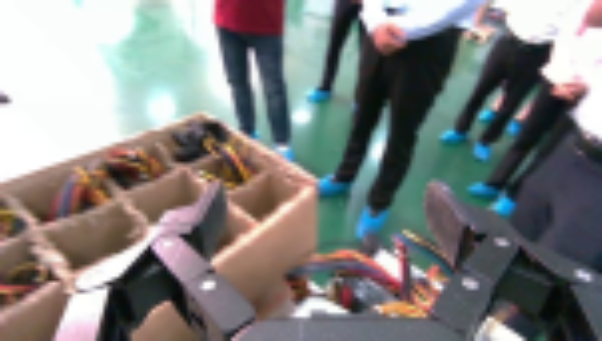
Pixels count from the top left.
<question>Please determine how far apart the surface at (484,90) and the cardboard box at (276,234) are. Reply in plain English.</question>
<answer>In the real scene, the surface at (484,90) and the cardboard box at (276,234) are separated by 2.135m, point to point.</answer>
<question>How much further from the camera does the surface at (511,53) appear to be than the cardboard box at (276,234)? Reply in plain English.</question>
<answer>Along the viewing axis, the surface at (511,53) lies beyond the cardboard box at (276,234) by 1.372m.</answer>
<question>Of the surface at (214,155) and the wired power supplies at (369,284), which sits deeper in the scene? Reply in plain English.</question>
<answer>Checking the surface at (214,155) against the wired power supplies at (369,284), the farther from the camera turns out to be the surface at (214,155).</answer>
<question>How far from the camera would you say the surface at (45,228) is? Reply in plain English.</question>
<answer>The z-distance from the camera to the surface at (45,228) is 0.341m.</answer>
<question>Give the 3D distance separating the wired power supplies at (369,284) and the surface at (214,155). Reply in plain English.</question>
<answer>As the crow flies, the wired power supplies at (369,284) to the surface at (214,155) is 0.295m.</answer>
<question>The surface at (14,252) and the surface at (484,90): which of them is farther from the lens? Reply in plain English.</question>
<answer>Of the surface at (14,252) and the surface at (484,90), the more distant from the viewpoint is the surface at (484,90).</answer>
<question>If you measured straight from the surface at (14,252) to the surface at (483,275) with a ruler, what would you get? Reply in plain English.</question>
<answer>Between the surface at (14,252) and the surface at (483,275), the distance is 0.438m.</answer>
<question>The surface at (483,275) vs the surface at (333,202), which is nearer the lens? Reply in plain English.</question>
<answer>Between the surface at (483,275) and the surface at (333,202), the one closer to the camera is the surface at (483,275).</answer>
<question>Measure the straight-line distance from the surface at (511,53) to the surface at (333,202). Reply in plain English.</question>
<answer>As the crow flies, the surface at (511,53) to the surface at (333,202) is 1.331m.</answer>
